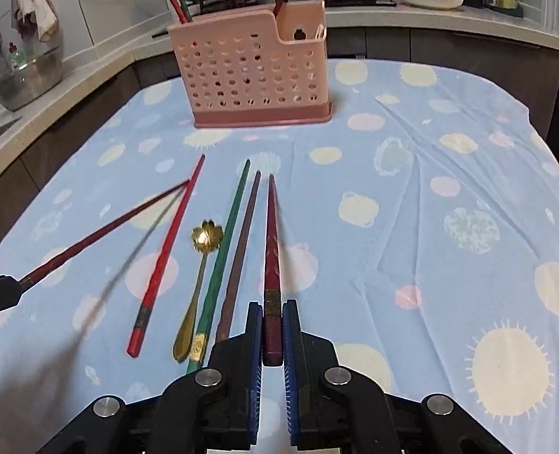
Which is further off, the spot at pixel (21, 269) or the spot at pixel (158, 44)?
the spot at pixel (158, 44)
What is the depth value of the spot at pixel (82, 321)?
22.6cm
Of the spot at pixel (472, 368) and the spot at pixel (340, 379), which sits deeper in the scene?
the spot at pixel (472, 368)
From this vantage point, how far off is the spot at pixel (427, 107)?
39.3cm
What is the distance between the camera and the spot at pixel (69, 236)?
30.5cm
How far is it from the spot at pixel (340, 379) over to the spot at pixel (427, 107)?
41.9cm
